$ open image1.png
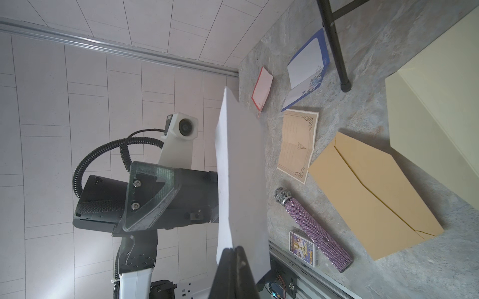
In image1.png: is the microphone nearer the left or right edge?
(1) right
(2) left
(1)

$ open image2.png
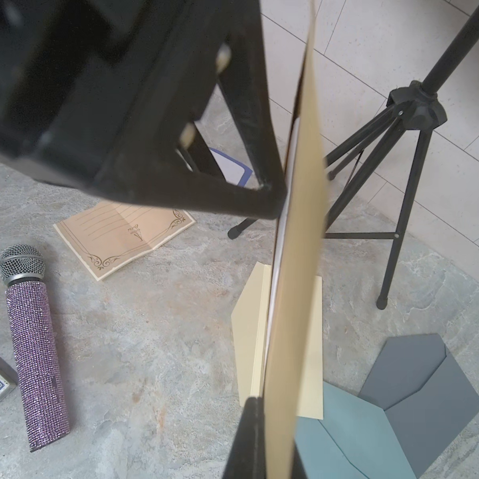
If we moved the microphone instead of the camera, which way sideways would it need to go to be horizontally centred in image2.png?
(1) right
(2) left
(1)

